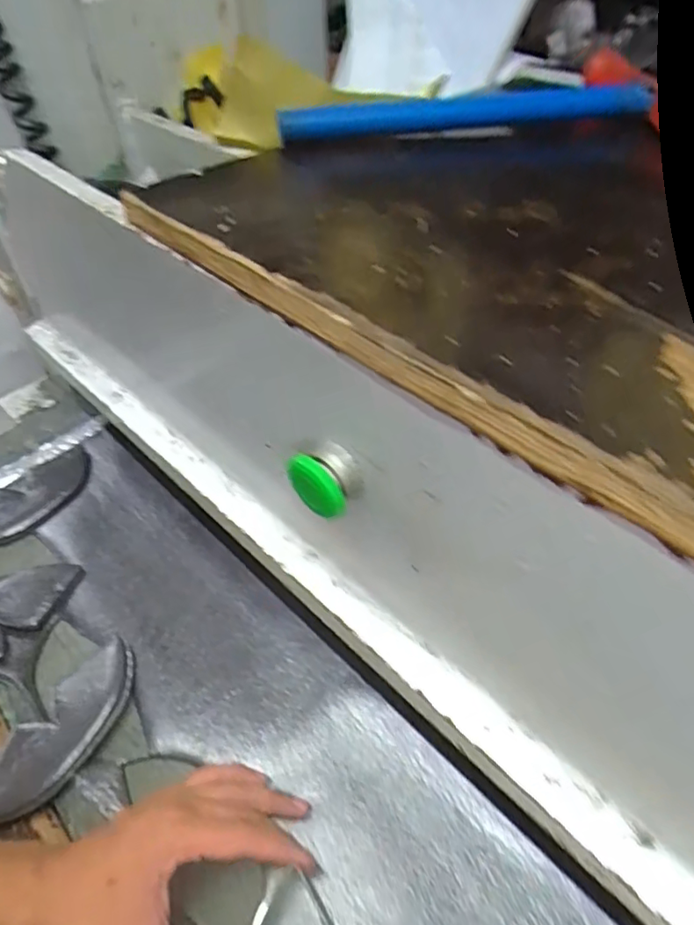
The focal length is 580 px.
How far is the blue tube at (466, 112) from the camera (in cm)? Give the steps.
Edge pixels: (277, 129), (654, 96)
Actual size ≈ 26.4 cm
Apparent size = √((654 - 277)² + (129 - 96)²) = 378 px
Depth = focal length · actual size / apparent size = 580 · 26.4 / 378 = 40.5 cm
